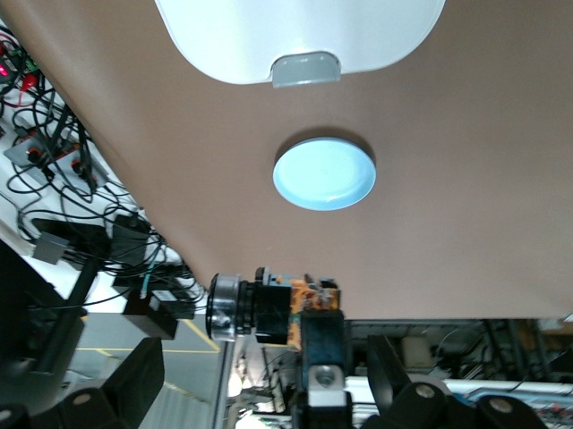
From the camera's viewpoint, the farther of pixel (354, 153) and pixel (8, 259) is pixel (8, 259).
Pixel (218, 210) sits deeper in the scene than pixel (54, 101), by 19.7 cm.
